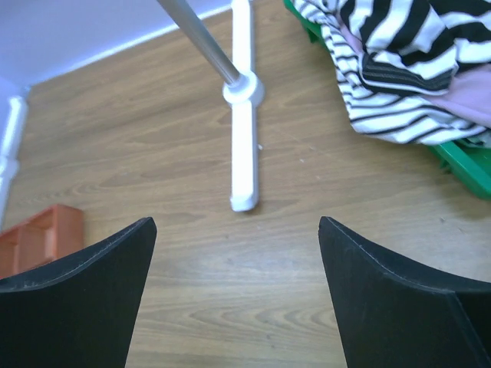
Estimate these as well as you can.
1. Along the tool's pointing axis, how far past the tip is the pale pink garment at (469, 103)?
16.2 cm
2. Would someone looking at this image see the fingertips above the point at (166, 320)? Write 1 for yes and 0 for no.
1
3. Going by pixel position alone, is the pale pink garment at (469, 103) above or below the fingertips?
above
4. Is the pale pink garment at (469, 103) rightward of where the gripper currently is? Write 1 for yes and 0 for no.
1
